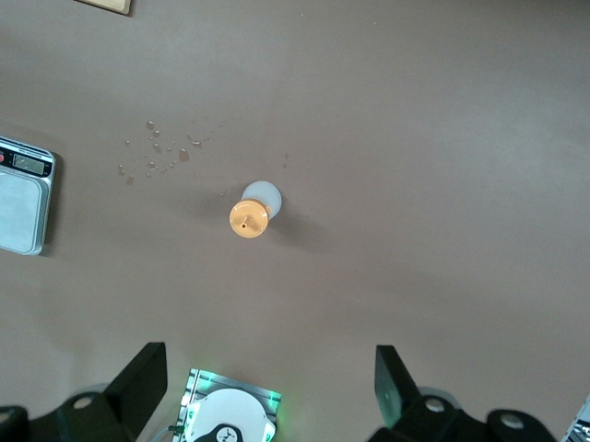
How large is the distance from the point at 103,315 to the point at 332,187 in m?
0.522

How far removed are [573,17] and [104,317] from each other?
0.983 m

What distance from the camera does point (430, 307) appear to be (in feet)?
2.212

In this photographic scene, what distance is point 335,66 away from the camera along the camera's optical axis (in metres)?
0.590

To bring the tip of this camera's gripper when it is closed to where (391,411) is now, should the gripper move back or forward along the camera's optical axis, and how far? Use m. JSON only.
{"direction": "back", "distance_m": 0.041}

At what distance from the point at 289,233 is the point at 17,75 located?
1.805ft

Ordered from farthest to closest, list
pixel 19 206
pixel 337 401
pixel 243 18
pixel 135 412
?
pixel 337 401 → pixel 19 206 → pixel 243 18 → pixel 135 412

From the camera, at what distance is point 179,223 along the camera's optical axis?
0.663 m

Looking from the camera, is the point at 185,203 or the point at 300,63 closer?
the point at 300,63

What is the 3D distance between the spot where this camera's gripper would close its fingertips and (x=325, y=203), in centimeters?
49.0

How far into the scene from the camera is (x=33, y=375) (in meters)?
0.752

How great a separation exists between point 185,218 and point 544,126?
25.38 inches

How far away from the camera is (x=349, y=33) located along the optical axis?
578 millimetres

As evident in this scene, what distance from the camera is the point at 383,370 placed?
13.2cm

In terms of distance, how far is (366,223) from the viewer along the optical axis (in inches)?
25.41

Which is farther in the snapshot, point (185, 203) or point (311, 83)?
point (185, 203)

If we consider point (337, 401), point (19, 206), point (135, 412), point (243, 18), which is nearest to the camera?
point (135, 412)

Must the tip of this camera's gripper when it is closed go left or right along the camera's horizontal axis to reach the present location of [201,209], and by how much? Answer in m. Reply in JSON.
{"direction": "left", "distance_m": 0.165}

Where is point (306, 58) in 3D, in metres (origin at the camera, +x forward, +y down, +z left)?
(0.589, -0.272, -0.015)

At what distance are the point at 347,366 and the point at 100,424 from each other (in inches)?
26.65

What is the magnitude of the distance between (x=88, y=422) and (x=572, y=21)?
0.771 m

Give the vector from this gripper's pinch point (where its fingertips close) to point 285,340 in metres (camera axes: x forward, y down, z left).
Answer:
(0.541, 0.174, 0.013)

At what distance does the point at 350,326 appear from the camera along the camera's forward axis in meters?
0.691

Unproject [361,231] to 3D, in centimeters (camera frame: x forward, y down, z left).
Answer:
(64.9, 1.7, -11.7)

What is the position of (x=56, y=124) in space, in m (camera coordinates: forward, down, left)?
(0.634, -0.176, 0.432)

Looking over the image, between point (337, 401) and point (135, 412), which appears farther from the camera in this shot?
point (337, 401)

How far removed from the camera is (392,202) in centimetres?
63.5
